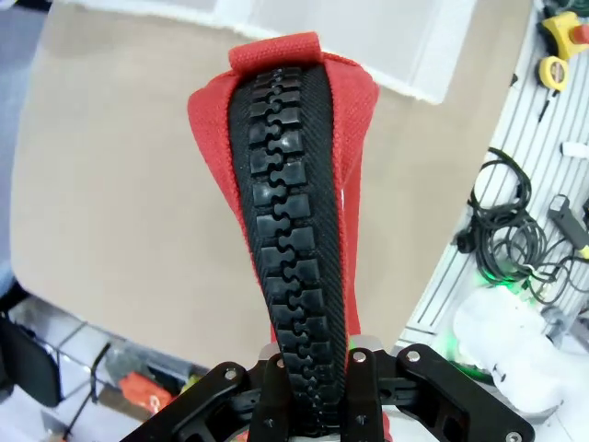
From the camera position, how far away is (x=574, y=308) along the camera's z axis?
575 mm

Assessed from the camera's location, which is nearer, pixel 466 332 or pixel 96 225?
pixel 96 225

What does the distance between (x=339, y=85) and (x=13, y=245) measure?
0.54 metres

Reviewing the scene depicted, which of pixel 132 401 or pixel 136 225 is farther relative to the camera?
pixel 132 401

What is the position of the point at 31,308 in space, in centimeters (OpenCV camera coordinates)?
(-151.1, 46.6, 142.9)

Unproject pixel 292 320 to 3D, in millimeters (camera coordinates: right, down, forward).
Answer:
(-1, 24, 82)

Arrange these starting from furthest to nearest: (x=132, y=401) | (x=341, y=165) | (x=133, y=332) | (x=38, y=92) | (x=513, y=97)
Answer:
(x=132, y=401), (x=513, y=97), (x=133, y=332), (x=38, y=92), (x=341, y=165)

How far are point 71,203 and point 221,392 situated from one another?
0.39 m

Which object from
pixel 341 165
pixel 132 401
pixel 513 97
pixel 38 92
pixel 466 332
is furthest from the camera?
pixel 132 401

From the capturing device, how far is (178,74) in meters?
0.33

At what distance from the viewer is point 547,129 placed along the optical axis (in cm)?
47.6

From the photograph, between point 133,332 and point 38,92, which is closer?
point 38,92

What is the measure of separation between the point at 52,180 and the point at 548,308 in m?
0.95

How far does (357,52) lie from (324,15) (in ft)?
0.18

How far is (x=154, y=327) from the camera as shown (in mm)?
422

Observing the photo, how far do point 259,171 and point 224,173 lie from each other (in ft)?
0.09

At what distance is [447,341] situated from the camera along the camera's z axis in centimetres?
59.2

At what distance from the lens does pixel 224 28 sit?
0.31 meters

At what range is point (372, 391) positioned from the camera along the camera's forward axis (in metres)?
0.09

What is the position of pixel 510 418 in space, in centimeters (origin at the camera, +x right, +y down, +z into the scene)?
(5.9, 5.3, 6.8)

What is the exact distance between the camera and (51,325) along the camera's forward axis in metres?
1.46

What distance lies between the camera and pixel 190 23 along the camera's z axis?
0.31 m

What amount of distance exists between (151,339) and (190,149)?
27.3 cm
